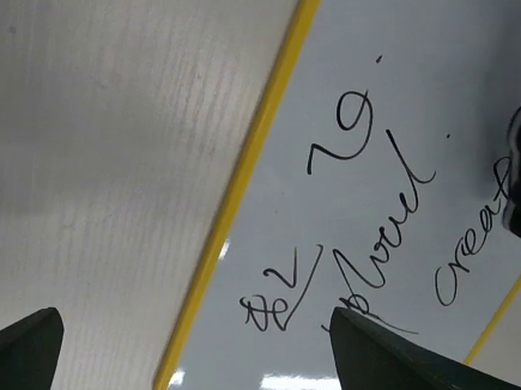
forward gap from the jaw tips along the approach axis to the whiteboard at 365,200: 8.7 cm
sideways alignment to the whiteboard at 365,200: 8.3 cm right
